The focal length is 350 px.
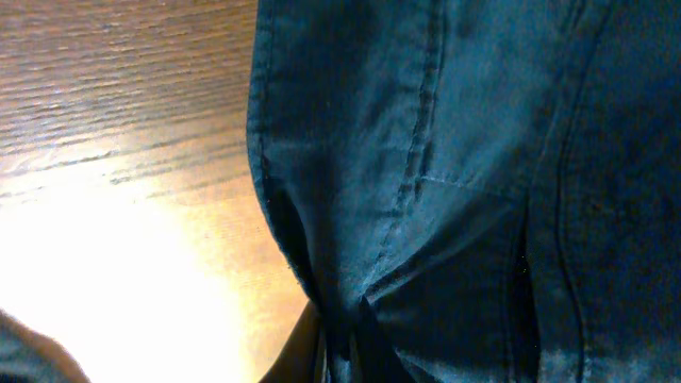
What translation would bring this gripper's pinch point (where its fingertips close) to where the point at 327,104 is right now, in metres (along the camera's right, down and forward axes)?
(-0.004, -0.066, 0.034)

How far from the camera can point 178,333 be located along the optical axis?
0.18 m

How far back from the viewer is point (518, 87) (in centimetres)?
14.1

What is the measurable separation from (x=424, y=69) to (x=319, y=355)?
0.11m

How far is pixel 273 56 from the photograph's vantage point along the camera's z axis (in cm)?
11.7

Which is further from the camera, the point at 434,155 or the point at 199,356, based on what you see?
the point at 199,356

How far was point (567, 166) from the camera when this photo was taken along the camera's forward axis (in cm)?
15.8

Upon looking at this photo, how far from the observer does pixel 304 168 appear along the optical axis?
135 millimetres

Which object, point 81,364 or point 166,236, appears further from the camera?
point 81,364

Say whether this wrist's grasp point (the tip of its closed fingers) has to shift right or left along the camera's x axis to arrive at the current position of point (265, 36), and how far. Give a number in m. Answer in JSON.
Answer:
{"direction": "left", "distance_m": 0.024}

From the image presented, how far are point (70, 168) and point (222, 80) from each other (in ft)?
0.21

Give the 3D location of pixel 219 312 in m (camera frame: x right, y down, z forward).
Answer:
(-0.065, 0.064, 0.182)

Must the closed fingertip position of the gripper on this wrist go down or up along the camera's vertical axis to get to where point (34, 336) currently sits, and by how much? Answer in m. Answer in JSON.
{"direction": "down", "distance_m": 0.034}

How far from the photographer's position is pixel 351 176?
141 mm

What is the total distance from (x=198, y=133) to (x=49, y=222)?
6.9 cm

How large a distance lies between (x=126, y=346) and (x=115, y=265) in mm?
60

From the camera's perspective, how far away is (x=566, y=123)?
0.15m

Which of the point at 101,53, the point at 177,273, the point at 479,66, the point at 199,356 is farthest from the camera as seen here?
the point at 199,356

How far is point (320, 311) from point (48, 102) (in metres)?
0.11

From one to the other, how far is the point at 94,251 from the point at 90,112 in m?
0.06

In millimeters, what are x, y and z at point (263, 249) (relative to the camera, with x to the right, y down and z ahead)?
(-37, 27, 165)

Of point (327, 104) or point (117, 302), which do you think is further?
point (117, 302)

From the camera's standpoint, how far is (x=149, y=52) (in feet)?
0.35

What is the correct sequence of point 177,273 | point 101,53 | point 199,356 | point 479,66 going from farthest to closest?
point 199,356 → point 177,273 → point 479,66 → point 101,53

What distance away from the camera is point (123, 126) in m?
0.12

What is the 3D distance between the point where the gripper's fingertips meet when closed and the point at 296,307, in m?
0.11

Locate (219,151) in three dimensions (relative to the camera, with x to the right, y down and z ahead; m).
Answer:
(-0.046, -0.015, 0.131)
